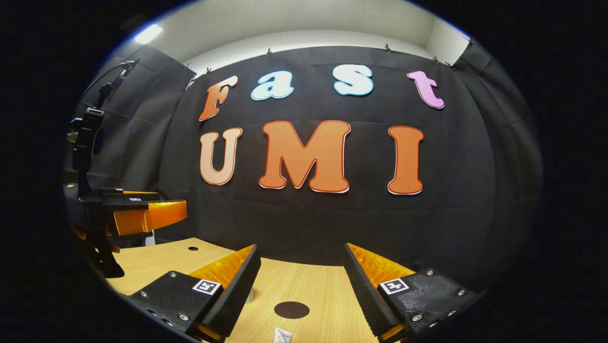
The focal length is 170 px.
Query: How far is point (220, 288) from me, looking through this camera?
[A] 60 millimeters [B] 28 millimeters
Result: [A] 60 millimeters
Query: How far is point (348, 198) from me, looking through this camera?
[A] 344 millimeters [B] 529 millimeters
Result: [B] 529 millimeters
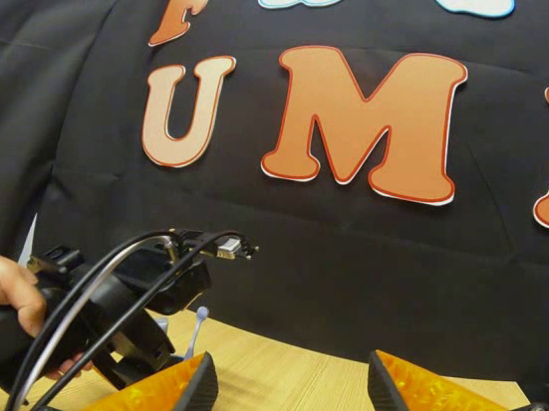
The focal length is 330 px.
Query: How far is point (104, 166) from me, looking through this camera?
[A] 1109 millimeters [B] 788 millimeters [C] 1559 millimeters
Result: [B] 788 millimeters
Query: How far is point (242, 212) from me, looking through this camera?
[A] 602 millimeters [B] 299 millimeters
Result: [A] 602 millimeters
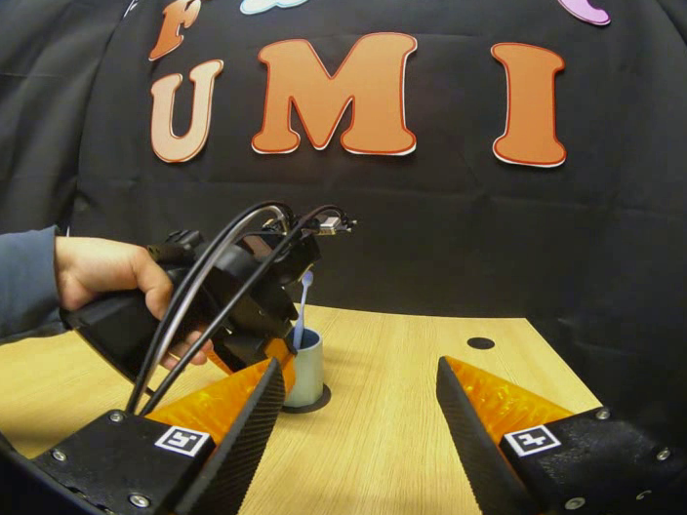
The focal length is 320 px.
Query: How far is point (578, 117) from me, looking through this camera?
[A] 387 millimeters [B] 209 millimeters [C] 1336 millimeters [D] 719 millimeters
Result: [A] 387 millimeters
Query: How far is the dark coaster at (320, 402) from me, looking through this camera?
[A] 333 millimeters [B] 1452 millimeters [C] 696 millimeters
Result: [A] 333 millimeters
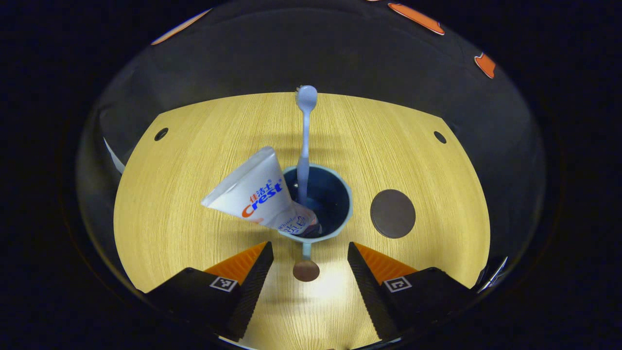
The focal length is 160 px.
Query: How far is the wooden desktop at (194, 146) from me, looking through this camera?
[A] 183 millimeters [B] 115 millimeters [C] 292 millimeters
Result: [C] 292 millimeters
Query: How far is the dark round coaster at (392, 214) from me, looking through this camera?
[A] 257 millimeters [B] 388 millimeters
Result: [A] 257 millimeters
